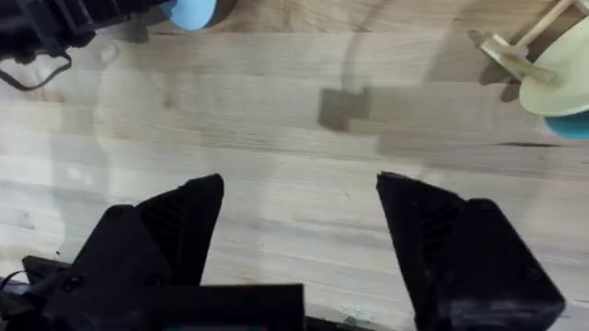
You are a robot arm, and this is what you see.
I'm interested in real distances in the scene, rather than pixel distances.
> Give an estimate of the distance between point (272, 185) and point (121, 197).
about 24.5cm
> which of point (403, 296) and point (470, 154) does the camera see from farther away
point (403, 296)
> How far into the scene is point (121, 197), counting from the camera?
about 50.1cm
